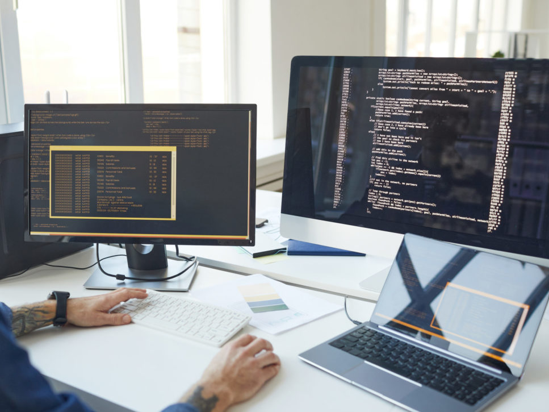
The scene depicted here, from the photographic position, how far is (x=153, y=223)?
1.32 metres

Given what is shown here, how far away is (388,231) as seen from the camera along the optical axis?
128 cm

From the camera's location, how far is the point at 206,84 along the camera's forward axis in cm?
339

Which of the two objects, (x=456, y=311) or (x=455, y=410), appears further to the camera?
(x=456, y=311)

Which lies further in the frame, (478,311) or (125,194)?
(125,194)

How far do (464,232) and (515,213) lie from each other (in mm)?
110

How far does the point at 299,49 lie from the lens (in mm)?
3463

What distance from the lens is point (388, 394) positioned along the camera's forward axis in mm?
882

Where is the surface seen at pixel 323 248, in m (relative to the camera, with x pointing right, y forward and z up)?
(0.14, 1.56, -0.12)

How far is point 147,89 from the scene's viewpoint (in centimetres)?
290

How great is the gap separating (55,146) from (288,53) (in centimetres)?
227

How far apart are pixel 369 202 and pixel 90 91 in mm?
1774

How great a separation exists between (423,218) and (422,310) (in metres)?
0.24

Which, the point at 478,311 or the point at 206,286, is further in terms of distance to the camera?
the point at 206,286

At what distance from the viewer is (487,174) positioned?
1147 millimetres

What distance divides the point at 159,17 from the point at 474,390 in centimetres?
255

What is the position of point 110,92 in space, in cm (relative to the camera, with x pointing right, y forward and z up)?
(-80, 269, 55)

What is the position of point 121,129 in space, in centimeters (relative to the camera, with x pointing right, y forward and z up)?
(-36, 131, 18)

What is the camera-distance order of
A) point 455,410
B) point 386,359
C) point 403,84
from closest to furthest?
point 455,410, point 386,359, point 403,84

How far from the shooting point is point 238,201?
131 cm

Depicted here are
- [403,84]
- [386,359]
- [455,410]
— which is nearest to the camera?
[455,410]

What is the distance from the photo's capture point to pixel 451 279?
1049 millimetres

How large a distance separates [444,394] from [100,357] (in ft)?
1.99
